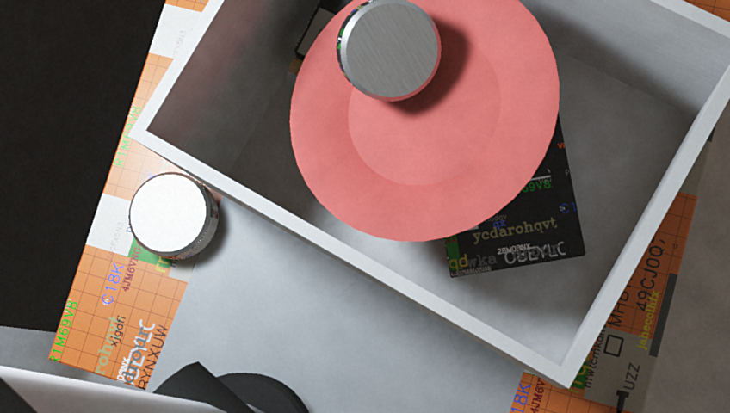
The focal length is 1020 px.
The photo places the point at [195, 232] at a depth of 1.003 m.
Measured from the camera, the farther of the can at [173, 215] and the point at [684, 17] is the can at [173, 215].
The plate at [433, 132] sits 0.872 m from the camera.
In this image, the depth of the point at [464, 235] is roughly 0.979 m.
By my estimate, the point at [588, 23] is 0.901 m from the camera.
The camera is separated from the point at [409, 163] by 0.874 m.
